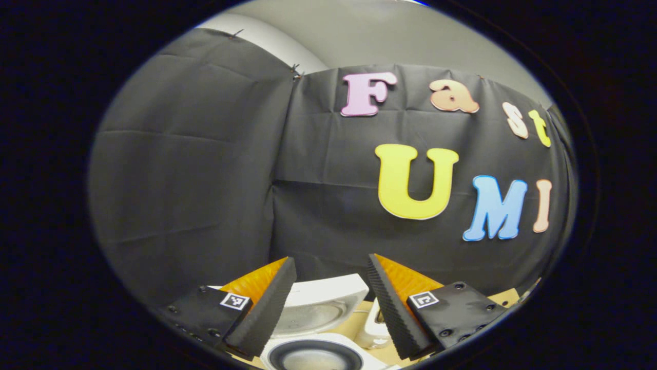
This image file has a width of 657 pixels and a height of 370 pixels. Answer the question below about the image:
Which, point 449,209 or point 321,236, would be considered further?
point 321,236

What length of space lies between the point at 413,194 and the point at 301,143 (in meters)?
0.615

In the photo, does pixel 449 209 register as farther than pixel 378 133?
No

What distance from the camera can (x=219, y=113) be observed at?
0.531 m

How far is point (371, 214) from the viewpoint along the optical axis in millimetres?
661

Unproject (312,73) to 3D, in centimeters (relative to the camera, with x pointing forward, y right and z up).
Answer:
(88.4, -11.9, 90.8)

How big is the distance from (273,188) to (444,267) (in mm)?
963

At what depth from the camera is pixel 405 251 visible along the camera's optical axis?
593mm

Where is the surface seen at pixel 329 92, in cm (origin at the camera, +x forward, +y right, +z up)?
(81.8, 0.3, 63.5)

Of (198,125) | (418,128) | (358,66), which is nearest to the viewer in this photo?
(198,125)

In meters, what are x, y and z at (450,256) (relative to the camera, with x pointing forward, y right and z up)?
(0.501, 0.527, -0.342)

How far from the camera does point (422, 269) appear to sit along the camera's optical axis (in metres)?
0.551

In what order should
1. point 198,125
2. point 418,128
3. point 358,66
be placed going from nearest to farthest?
point 198,125
point 418,128
point 358,66

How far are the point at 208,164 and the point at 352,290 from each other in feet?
2.248

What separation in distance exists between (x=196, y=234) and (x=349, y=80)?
1174mm

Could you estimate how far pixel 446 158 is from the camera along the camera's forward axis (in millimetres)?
552

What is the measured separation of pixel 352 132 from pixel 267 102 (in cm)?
50.9

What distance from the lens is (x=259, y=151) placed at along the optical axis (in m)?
0.746

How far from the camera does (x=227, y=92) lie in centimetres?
53.4

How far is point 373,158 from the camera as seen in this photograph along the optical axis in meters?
0.687

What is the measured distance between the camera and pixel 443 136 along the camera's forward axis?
22.18 inches

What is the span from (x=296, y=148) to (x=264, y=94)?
409mm
